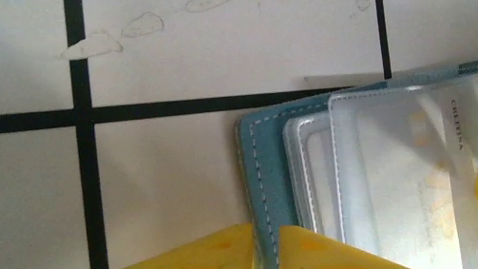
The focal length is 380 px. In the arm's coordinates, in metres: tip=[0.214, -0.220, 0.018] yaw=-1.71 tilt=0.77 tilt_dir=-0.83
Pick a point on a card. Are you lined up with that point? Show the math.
Card: at (428, 181)
Going straight down, the gripper lands at: (256, 240)
Offset right in the image ≈ 0.061 m
Offset up in the image ≈ 0.014 m
Image right, in the arm's axes = (cos(yaw), sin(yaw)) = (cos(-1.71), sin(-1.71)) = (-0.139, -0.990)
Image up, in the arm's axes = (-sin(yaw), cos(yaw)) = (0.990, -0.139)
Move = offset right × image right + offset up × image up = 0.061 × (-0.139, -0.990) + 0.014 × (0.990, -0.139) = (0.005, -0.062) m
New position = tip + move = (0.214, -0.220) + (0.005, -0.062) = (0.219, -0.282) m
Distance to move = √(0.005² + (-0.062)²) = 0.062 m
Lined up (within 0.02 m)? 0.062 ≥ 0.02, so no
